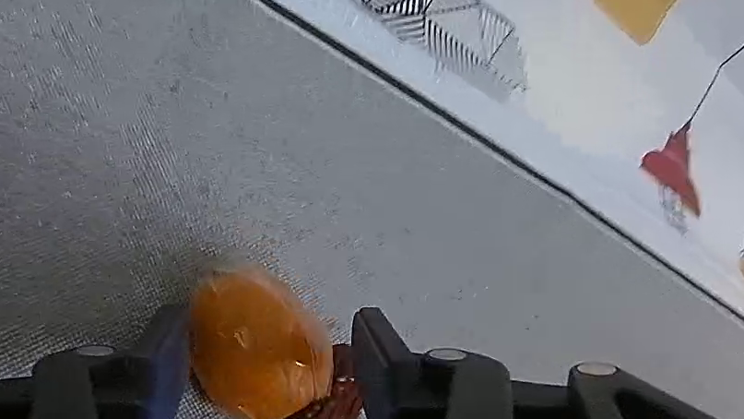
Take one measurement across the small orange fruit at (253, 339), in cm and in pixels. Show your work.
Real size ≈ 3.8 cm
Edges: (218, 273), (293, 413)
Size in the image = sqrt((293 - 218)^2 + (413 - 273)^2) = 159 px
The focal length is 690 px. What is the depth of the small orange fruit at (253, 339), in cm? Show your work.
Depth = focal length * real size / size in the image = 690 * 3.8 / 159 = 16.5 cm
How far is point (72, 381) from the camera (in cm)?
9.1
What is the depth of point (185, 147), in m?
0.205
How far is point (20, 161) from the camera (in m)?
0.174
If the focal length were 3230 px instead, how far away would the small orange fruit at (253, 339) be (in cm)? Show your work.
Depth = focal length * real size / size in the image = 3230 * 3.8 / 159 = 77.2 cm
